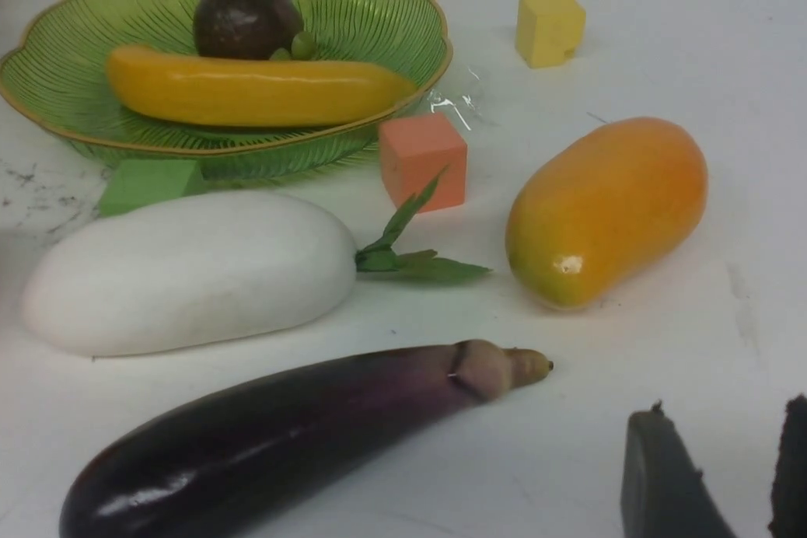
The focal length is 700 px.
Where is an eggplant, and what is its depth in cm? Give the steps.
Position in the image: (289, 436)
Edge pixels: (239, 384), (302, 501)
Apparent size = √((302 − 239)² + (501 − 384)²) = 133 px
Real size ≈ 4.1 cm
Distance from the camera = focal length × real size ÷ apparent size = 700 × 4.1 ÷ 133 = 21.6 cm
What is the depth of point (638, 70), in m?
0.471
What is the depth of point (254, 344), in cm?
28.9
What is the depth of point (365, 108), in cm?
38.9
